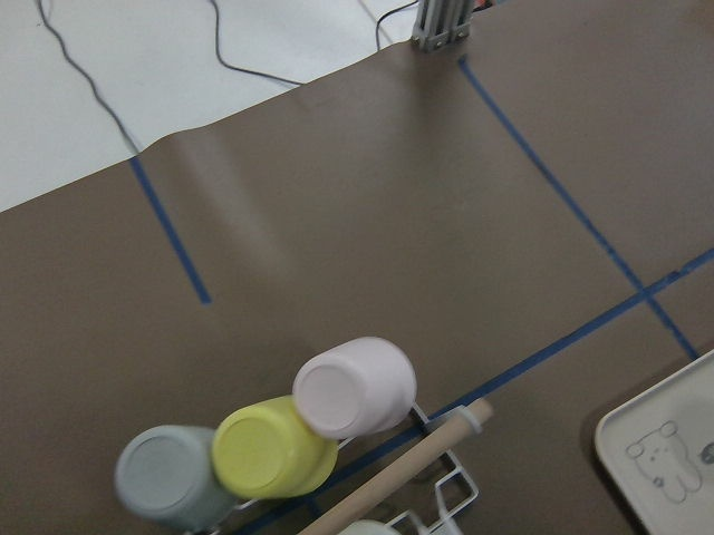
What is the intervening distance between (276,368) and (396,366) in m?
0.171

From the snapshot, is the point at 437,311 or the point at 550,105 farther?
the point at 550,105

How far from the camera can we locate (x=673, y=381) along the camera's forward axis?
50.5 centimetres

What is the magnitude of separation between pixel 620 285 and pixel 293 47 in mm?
551

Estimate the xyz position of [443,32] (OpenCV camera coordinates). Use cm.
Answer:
(10.2, -28.2, 61.4)

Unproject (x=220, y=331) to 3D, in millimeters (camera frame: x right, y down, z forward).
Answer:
(-134, 60, 508)

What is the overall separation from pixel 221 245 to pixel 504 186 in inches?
12.40

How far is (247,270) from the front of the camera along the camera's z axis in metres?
0.530

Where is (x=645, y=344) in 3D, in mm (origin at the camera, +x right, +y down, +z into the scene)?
(289, 75, 521)

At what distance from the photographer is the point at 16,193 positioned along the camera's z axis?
0.660m

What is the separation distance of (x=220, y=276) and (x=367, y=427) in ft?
0.837

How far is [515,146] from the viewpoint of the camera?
0.597 meters

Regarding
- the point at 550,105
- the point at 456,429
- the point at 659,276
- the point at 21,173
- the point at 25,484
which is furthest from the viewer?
the point at 21,173

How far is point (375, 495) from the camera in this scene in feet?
0.988

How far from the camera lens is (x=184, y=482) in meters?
0.319

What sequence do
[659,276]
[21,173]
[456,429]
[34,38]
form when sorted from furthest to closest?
[34,38]
[21,173]
[659,276]
[456,429]

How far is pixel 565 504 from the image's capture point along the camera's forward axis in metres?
0.466

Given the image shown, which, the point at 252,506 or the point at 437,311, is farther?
the point at 437,311

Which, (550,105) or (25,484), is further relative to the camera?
(550,105)

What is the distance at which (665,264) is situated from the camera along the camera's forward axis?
553mm

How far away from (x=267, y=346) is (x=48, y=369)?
8.07 inches

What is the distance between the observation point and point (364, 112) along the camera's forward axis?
60.5cm

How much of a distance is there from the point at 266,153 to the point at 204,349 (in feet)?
0.744
